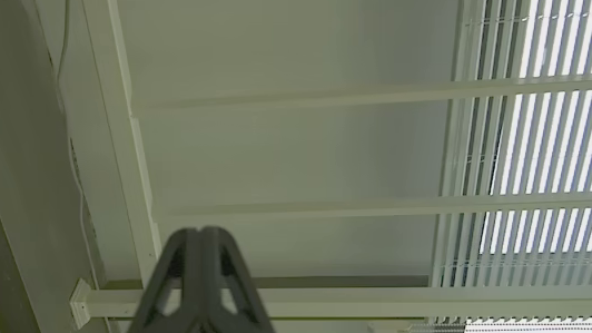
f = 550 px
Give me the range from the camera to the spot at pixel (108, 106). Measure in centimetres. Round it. Maybe 78cm.
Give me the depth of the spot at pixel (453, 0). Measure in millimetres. Depth: 974mm.
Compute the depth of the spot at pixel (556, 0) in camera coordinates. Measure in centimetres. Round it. Its depth is about 91cm.
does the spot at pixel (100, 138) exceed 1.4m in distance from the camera No
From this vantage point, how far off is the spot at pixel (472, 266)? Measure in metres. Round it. I'd say 1.10m.
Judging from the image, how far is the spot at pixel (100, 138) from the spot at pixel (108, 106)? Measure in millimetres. Just about 261mm.
